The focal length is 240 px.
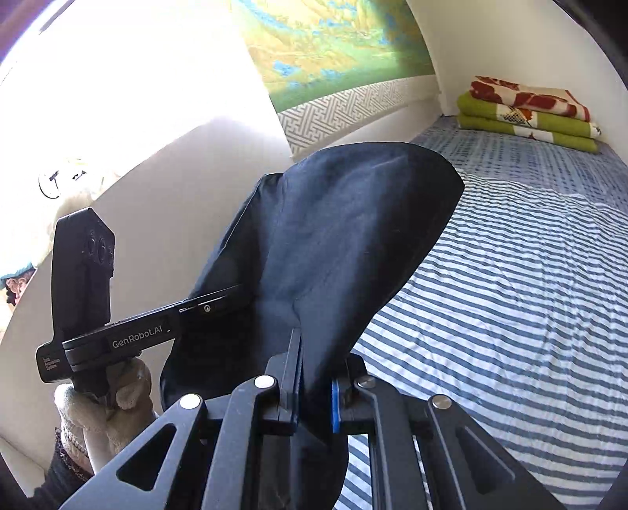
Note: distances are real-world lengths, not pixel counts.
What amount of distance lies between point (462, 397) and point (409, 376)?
0.290 ft

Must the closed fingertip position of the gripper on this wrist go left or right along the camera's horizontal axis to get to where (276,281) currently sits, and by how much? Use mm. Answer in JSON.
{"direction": "left", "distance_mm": 25}

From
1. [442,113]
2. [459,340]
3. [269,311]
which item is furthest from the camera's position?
[442,113]

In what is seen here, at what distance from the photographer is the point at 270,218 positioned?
18.0cm

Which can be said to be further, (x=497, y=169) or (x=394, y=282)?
(x=497, y=169)

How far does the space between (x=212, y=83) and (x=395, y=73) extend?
0.876 m

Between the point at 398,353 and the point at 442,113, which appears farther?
the point at 442,113

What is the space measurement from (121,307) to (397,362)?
0.575 m

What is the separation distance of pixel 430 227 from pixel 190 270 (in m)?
0.564

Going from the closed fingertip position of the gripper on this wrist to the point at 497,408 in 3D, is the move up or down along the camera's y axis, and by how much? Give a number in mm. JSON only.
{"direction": "down", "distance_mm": 138}

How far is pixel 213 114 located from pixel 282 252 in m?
0.521

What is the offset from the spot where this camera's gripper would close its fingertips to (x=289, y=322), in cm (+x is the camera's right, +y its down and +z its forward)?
(-1.5, -0.8, 0.7)

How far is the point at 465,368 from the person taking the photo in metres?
0.277

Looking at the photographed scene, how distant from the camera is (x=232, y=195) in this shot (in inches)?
21.98

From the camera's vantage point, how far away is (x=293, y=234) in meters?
0.155

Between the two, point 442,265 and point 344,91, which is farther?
point 344,91

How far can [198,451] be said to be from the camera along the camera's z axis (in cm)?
5.0

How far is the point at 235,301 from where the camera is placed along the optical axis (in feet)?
0.551

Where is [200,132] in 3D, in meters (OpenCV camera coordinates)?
(-0.266, -0.326, 0.449)

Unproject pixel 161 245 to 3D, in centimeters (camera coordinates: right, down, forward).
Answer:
(-34.4, -6.2, 46.6)

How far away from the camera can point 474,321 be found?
0.321m

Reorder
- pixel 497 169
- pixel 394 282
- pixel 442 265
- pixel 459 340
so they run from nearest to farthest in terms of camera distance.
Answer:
pixel 394 282, pixel 459 340, pixel 442 265, pixel 497 169

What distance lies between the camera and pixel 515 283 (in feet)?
1.053

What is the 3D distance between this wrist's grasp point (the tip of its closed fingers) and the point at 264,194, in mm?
126

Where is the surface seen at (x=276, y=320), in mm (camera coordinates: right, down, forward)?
(-24, 29, 145)

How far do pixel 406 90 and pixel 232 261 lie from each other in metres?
1.252

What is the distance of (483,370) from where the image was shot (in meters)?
0.257
